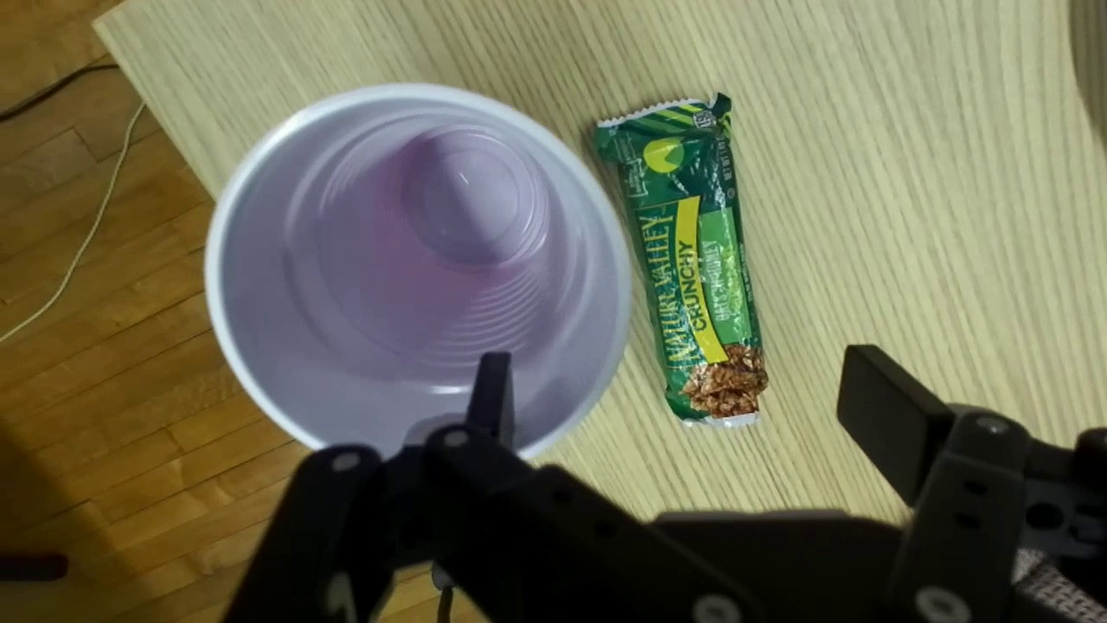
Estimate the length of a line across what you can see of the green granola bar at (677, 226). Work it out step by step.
Real size ≈ 12.9 cm
Edges: (661, 105), (703, 421)
Apparent size = √((703 - 661)² + (421 - 105)²) = 319 px
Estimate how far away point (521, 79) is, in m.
0.237
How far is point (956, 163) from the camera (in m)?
0.251
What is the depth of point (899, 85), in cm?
24.1
